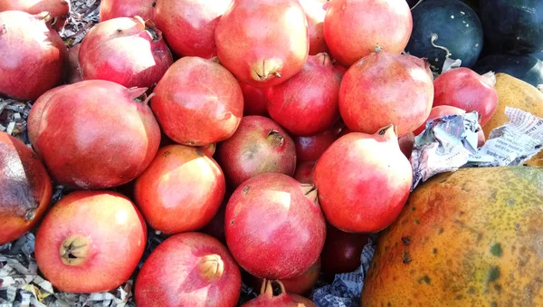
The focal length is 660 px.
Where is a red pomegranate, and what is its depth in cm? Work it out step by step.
Pixel: (92, 132)
Edge pixels: (29, 134), (159, 134)
Size in the image = 159 − 29 = 130 px
Physical size ≈ 11.0 cm
Depth = focal length × physical size / size in the image = 660 × 11.0 / 130 = 55.8 cm
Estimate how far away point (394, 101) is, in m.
0.596
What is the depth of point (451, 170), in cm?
62.0
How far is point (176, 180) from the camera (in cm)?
58.9
